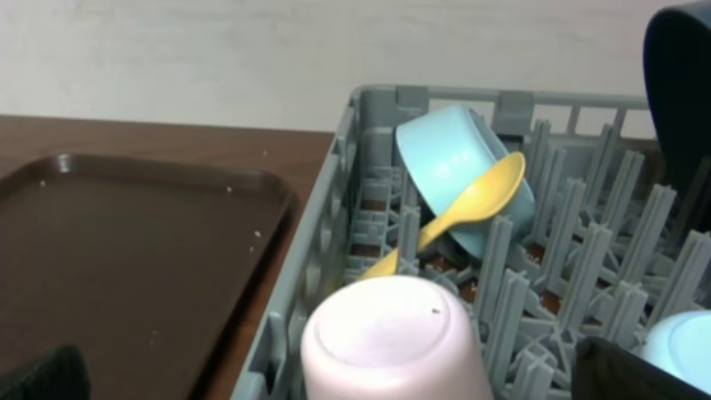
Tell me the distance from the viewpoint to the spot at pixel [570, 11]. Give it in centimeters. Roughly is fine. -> Roughly 54 cm
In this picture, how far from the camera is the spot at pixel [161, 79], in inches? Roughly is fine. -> Roughly 24 in
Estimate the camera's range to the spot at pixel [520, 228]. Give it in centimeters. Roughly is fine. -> Roughly 35 cm
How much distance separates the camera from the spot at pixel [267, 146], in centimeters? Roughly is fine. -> Roughly 59 cm
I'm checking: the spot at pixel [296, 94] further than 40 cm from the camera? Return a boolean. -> True
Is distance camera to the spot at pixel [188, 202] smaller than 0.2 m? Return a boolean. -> False
